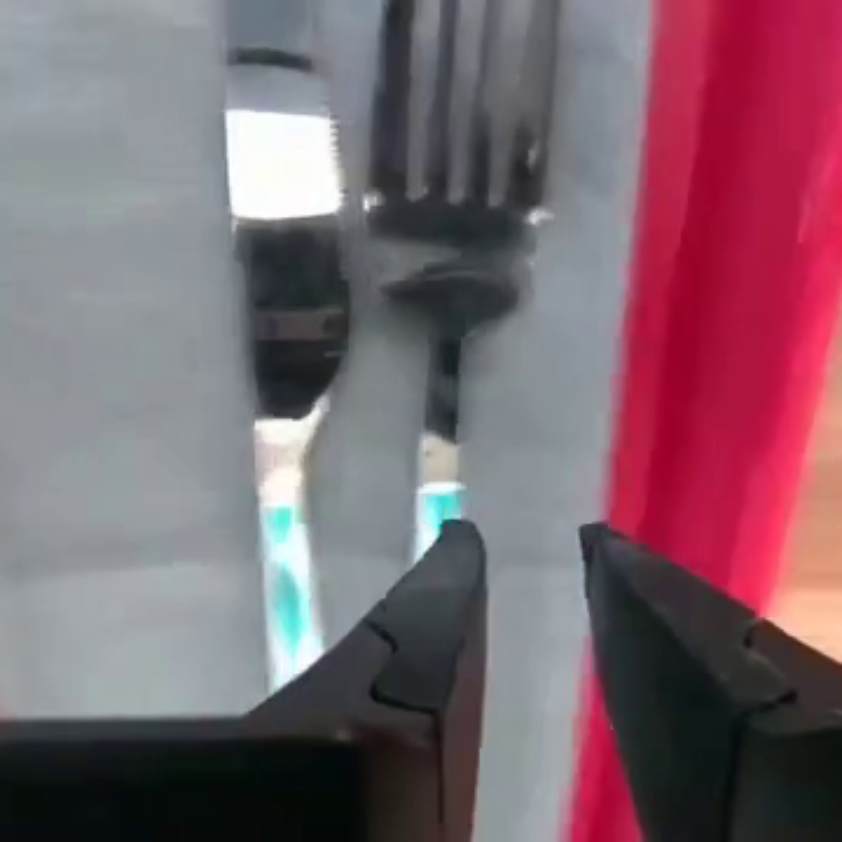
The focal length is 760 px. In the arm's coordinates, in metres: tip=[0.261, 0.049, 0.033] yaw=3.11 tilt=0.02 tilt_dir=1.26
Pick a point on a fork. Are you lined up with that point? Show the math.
Fork: at (457, 167)
Going straight down, the gripper lands at: (534, 457)
Error right in the image ≈ -0.014 m
Error up in the image ≈ 0.051 m
Image right, in the arm's axes = (cos(yaw), sin(yaw)) = (cos(3.11), sin(3.11)) = (-1.000, 0.032)
Image up, in the arm's axes = (-sin(yaw), cos(yaw)) = (-0.032, -1.000)
Move = error right × image right + error up × image up = -0.014 × (-1.000, 0.032) + 0.051 × (-0.032, -1.000) = (0.012, -0.051) m
Target = tip + move = (0.261, 0.049) + (0.012, -0.051) = (0.273, -0.002) m
Length of the move = √(0.012² + (-0.051)²) = 0.052 m
Lined up (within 0.02 m)? 0.052 ≥ 0.02, so no
